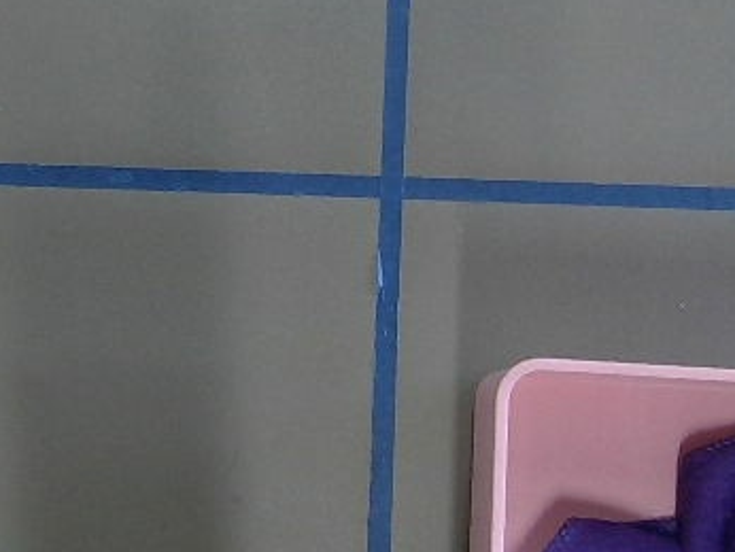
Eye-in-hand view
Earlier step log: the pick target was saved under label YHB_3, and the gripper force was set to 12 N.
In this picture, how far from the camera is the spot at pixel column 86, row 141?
0.431 m

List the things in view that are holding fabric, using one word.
Tray

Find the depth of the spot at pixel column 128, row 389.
0.428 m

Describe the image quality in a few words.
Slightly soft and grainy, dim lighting

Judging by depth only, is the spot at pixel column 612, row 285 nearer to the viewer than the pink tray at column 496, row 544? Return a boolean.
false

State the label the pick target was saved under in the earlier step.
YHB_3

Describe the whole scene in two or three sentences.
A plain grey surface is divided by two strips of blue tape that cross each other. In the lower right corner, part of a pink tray with rounded corners is visible, with dark purple fabric inside it.

